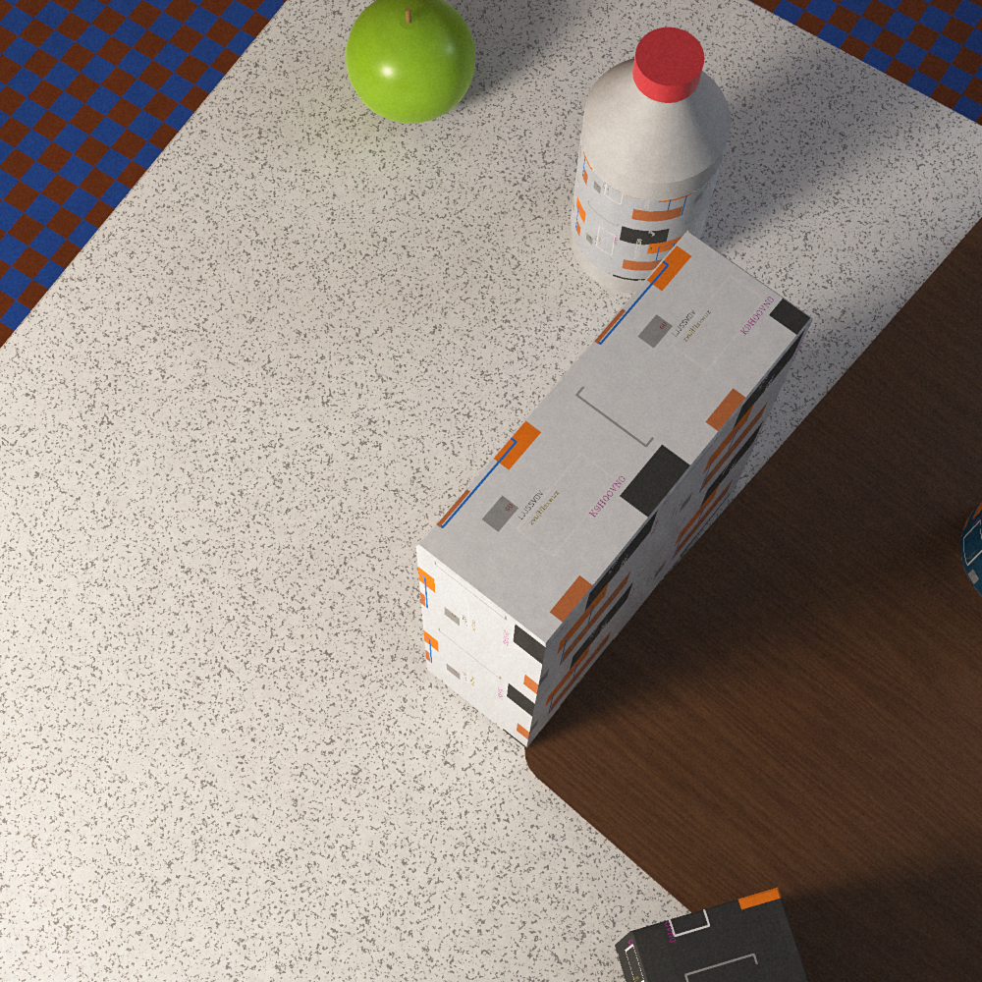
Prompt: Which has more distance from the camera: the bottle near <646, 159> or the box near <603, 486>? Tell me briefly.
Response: I think the bottle.

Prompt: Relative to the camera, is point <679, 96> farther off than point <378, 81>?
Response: nope

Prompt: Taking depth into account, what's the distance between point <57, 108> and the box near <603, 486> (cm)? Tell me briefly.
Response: 131.7 cm

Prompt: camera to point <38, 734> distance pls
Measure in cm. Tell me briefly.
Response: Point <38, 734> sits about 77.6 cm away.

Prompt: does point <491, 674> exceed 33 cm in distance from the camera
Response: yep

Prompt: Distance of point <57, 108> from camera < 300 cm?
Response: yep

